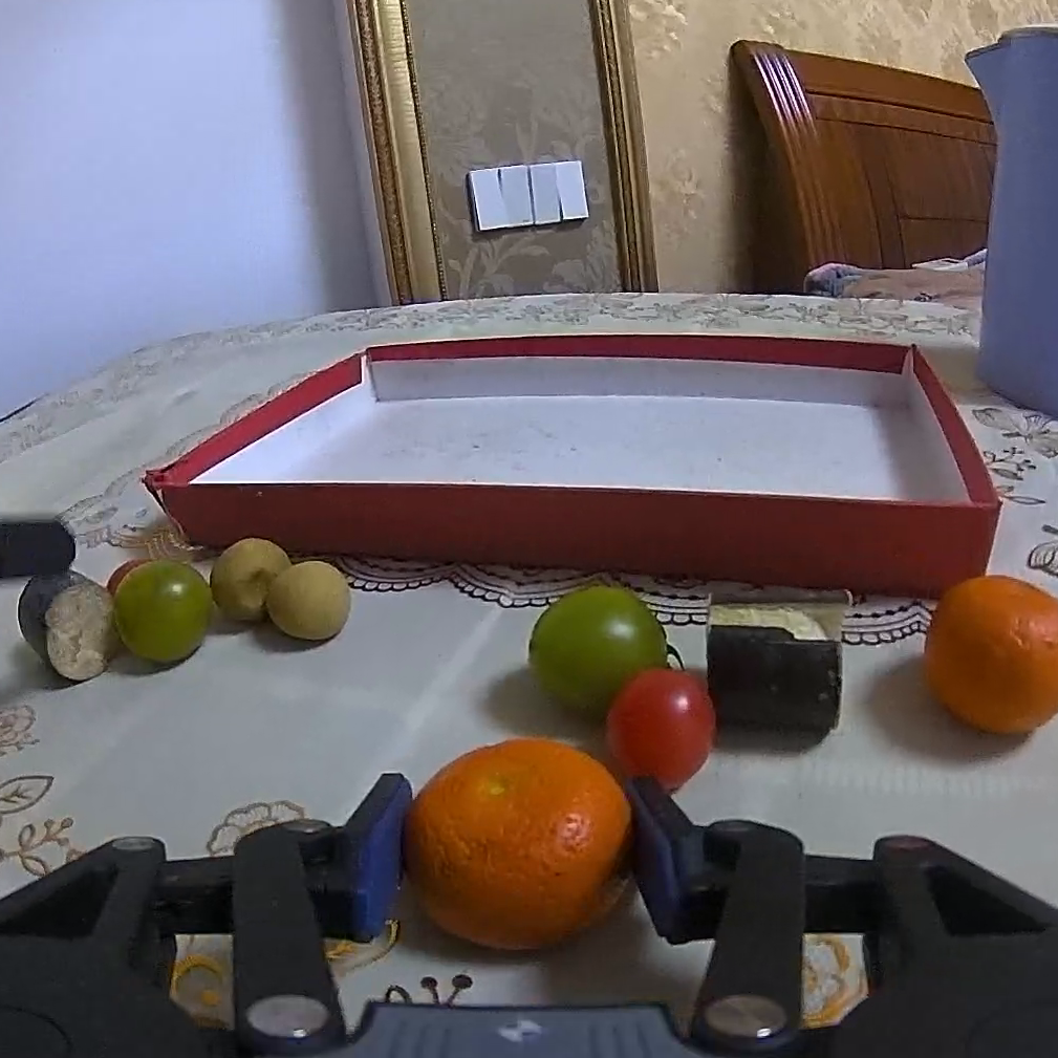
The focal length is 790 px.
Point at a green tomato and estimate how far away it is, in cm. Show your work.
Location: (594, 640)
Opposite edges: (543, 687), (644, 604)
Size in pixels = √((644 − 543)² + (687 − 604)²) = 131 px
Real size ≈ 3.3 cm
Depth = focal length × real size ÷ size in pixels = 790 × 3.3 ÷ 131 = 19.9 cm
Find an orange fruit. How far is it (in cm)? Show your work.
Location: (518, 834)
Opposite edges: (405, 844), (627, 844)
Size in pixels = 627 − 405 = 222 px
Real size ≈ 3.6 cm
Depth = focal length × real size ÷ size in pixels = 790 × 3.6 ÷ 222 = 12.8 cm
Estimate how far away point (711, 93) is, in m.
1.07
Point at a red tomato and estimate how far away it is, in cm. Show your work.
Location: (664, 711)
Opposite edges: (610, 707), (712, 743)
Size in pixels = √((712 − 610)² + (743 − 707)²) = 108 px
Real size ≈ 2.4 cm
Depth = focal length × real size ÷ size in pixels = 790 × 2.4 ÷ 108 = 17.6 cm
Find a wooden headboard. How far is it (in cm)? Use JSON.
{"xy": [880, 162], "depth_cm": 113.2}
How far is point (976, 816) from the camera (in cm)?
15.0
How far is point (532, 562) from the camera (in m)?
0.27
